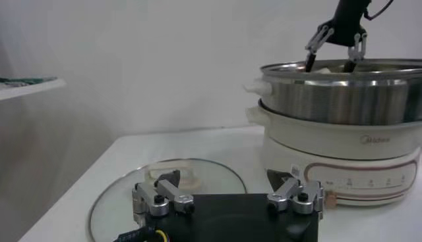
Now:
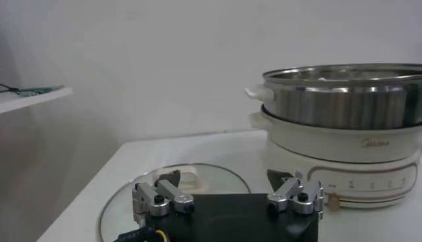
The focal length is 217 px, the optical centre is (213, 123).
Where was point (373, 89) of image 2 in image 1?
[374, 82]
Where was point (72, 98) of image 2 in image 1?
[66, 91]
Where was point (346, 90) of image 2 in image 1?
[346, 84]
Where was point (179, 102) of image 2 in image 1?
[175, 96]
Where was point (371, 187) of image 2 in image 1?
[370, 185]
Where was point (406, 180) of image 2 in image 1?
[405, 178]
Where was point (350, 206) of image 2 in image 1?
[347, 204]
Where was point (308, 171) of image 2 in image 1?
[305, 167]
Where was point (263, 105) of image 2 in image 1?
[260, 100]
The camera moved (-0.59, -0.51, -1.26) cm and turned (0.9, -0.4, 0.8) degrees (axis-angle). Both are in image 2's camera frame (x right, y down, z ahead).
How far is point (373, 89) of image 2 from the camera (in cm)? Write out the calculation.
In image 1: (374, 82)
Lens distortion: small
Corrected for the turn = (374, 82) rotated by (-0.9, 0.4, -0.8) degrees = (375, 83)
Disparity in y = 83 − 89 = -6 px, too small to triangulate
Estimated depth ≈ 28.9 cm
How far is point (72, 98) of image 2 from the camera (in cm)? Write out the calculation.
In image 1: (66, 91)
Lens distortion: small
Corrected for the turn = (66, 91) rotated by (-0.9, 0.4, -0.8) degrees = (68, 97)
Disparity in x = 68 − 72 = -4 px, too small to triangulate
Estimated depth ≈ 71.8 cm
